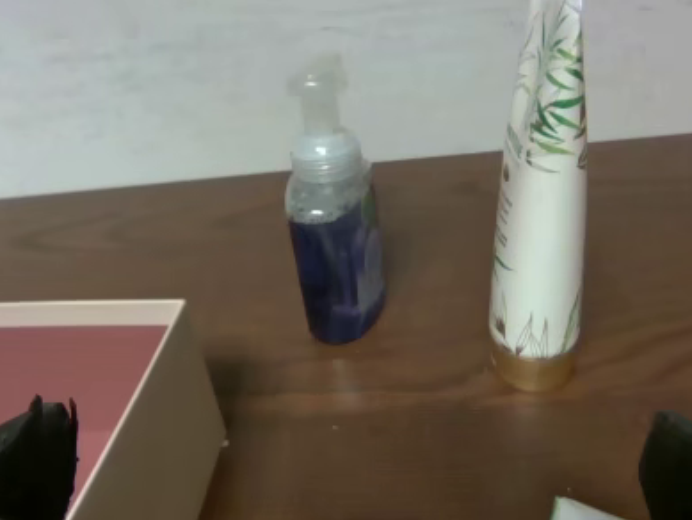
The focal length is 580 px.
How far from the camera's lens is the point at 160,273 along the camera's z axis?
1.544 ft

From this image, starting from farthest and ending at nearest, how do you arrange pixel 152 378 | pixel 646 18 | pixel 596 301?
pixel 646 18, pixel 596 301, pixel 152 378

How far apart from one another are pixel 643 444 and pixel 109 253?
42.8 centimetres

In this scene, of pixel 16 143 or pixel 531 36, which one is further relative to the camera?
pixel 16 143

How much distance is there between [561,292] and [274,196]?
34.1 cm

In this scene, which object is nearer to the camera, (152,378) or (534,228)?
(152,378)

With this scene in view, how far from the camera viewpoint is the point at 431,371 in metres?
0.345

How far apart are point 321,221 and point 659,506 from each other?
0.252 meters

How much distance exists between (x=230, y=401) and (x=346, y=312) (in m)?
0.087

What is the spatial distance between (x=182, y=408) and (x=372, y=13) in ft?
1.292

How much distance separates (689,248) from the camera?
41.7 cm

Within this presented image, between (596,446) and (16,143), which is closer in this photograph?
(596,446)

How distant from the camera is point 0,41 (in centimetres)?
53.1

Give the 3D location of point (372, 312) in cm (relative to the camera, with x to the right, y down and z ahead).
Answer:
(1.8, 3.4, 38.0)

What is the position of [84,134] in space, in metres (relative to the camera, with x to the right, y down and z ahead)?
(-0.264, -0.127, 0.581)

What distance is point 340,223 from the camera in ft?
1.085

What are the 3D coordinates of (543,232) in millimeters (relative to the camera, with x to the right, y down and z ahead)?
(92, -13, 267)

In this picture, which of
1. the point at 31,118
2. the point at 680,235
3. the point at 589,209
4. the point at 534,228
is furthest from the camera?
the point at 31,118

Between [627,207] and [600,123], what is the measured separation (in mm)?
135

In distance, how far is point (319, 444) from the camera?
0.309 metres

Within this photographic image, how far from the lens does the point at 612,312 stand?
36.9cm

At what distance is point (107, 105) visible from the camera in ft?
1.851

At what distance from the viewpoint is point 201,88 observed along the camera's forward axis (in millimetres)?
553
